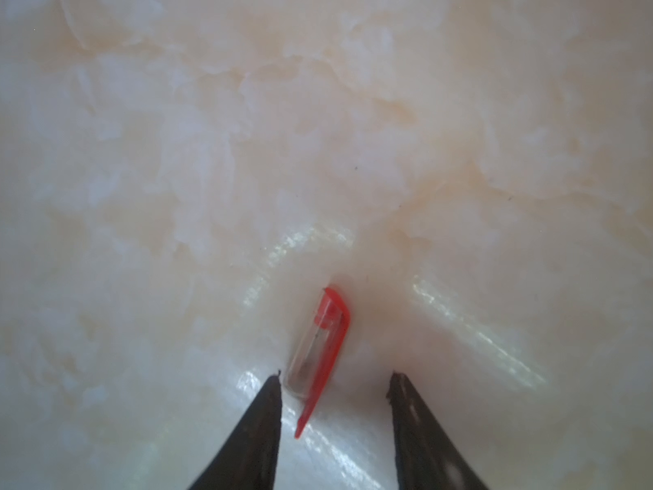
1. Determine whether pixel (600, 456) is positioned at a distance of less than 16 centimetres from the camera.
Yep.
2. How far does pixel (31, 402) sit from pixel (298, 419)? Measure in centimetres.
My estimate is 12.1 centimetres.
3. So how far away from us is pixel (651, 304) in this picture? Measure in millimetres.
Estimated at 84 millimetres.
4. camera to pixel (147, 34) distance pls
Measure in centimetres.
About 10.9 centimetres.
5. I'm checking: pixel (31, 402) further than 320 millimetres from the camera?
Nope.
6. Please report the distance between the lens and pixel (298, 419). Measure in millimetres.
I'd say 108 millimetres.
